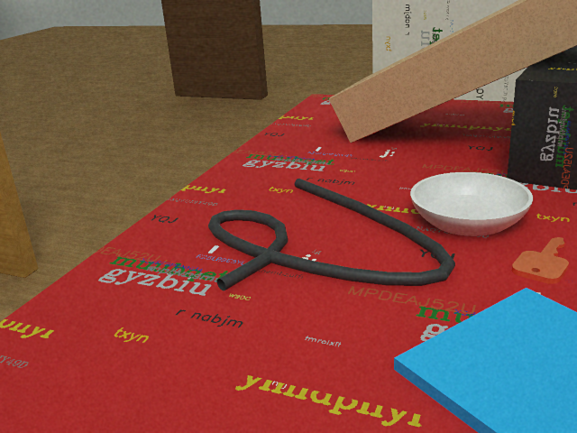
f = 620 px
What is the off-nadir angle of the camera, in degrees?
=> 65
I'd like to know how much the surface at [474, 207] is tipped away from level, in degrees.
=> 0
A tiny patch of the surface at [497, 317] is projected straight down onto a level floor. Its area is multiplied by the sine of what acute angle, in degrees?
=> 90
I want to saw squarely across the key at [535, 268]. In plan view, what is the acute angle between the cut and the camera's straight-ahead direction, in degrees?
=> 52
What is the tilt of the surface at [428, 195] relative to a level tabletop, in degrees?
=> 53
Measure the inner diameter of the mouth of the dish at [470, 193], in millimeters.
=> 61
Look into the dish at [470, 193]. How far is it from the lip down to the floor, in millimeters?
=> 11
